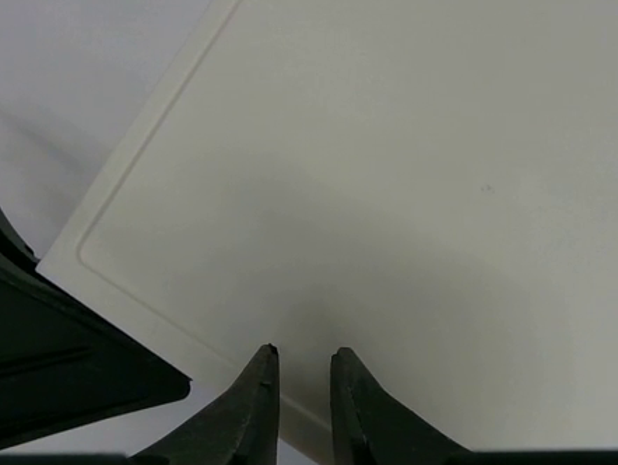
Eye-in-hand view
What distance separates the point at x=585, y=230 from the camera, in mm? approx. 145 mm
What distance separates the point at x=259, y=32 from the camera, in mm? approx. 190 mm
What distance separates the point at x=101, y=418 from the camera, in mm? approx. 185 mm
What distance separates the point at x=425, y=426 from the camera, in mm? approx. 90 mm
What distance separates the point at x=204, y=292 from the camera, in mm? approx. 163 mm
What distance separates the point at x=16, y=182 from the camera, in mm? approx. 398 mm
